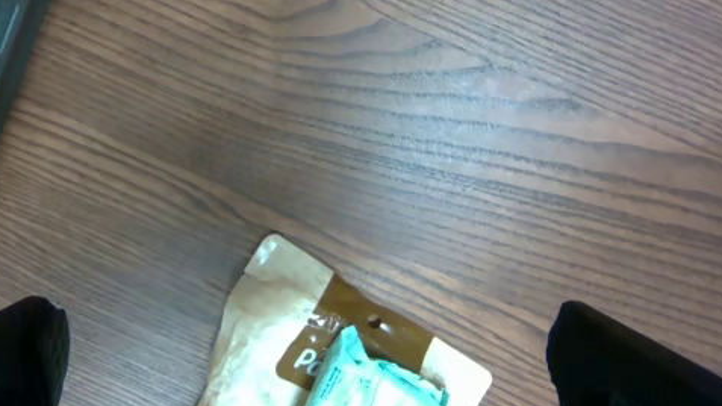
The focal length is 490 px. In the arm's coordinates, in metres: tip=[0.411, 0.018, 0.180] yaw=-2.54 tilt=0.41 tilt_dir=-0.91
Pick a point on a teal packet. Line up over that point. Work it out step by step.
Teal packet: at (370, 393)
Spot straight below the gripper: (304, 198)
Offset right in the image ≈ 0.034 m
Offset up in the image ≈ -0.095 m
Image right, in the arm's axes = (cos(yaw), sin(yaw)) = (cos(-2.54), sin(-2.54)) = (-0.824, -0.566)
Image up, in the arm's axes = (-sin(yaw), cos(yaw)) = (0.566, -0.824)
Move = offset right × image right + offset up × image up = 0.034 × (-0.824, -0.566) + (-0.095) × (0.566, -0.824) = (-0.082, 0.059) m
Goal = tip + move = (0.411, 0.018) + (-0.082, 0.059) = (0.329, 0.077) m
Length of the move = √((-0.082)² + 0.059²) = 0.101 m
Lined up before moving (within 0.02 m)? 0.101 ≥ 0.02, so no
